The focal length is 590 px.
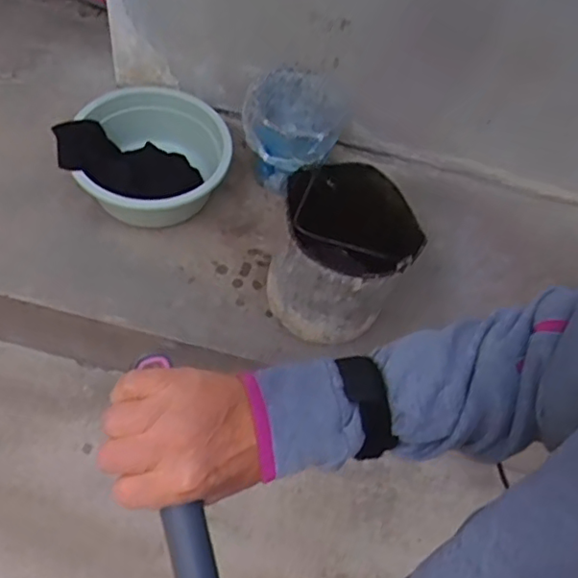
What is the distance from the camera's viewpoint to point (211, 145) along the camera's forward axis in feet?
4.862

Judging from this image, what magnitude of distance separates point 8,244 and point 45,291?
0.468ft

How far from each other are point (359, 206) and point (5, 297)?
0.791 meters

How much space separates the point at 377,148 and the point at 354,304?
58.0 centimetres

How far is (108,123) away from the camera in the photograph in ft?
4.961

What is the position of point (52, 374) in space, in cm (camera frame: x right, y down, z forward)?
(-58.8, 21.4, 146.7)

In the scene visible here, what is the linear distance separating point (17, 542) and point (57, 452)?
0.198 metres

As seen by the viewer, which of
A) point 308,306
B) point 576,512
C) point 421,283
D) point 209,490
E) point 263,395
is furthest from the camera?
point 421,283

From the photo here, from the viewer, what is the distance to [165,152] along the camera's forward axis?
5.009ft

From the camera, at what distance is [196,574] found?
1.220ft

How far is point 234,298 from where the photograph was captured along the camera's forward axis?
1360mm

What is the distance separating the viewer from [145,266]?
1.366 metres

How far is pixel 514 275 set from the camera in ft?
4.672

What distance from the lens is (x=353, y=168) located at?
112.8 cm

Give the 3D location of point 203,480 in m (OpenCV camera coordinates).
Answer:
(-0.050, 0.112, 0.346)

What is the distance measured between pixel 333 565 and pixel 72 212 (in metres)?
0.975

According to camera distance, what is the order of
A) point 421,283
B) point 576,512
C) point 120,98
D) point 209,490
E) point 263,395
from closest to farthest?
point 576,512 → point 209,490 → point 263,395 → point 421,283 → point 120,98

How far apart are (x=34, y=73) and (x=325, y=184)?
0.964 m

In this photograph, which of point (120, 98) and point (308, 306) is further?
point (120, 98)

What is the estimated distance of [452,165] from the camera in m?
1.525

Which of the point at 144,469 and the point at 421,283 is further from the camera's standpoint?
the point at 421,283

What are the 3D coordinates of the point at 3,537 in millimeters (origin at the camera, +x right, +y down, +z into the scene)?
(-603, 524, 1246)

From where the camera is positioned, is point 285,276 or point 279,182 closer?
point 285,276
